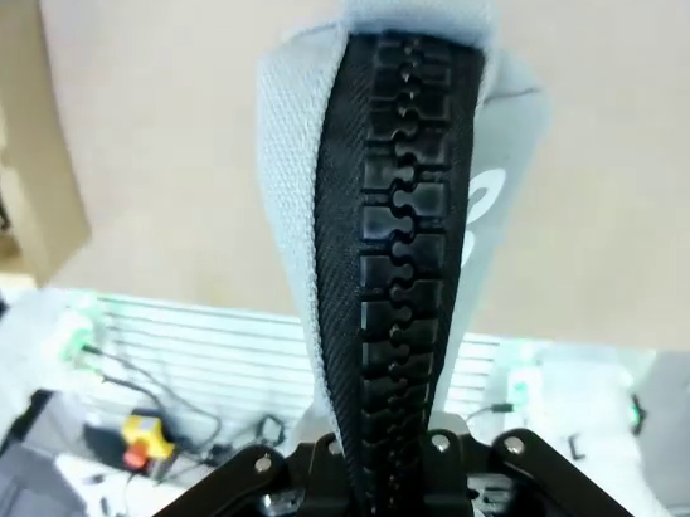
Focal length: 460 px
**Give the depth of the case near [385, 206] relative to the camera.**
The depth of the case near [385, 206] is 80 millimetres.

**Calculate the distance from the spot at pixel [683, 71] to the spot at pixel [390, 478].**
The Euclidean distance from the spot at pixel [683, 71] to the spot at pixel [390, 478] measures 319 millimetres.

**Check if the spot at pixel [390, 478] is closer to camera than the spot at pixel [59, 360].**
Yes.

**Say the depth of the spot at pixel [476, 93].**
The distance between the lens and the spot at pixel [476, 93] is 82 millimetres.

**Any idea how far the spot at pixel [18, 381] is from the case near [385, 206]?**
distance from the spot at pixel [18, 381] to the case near [385, 206] is roughly 672 millimetres

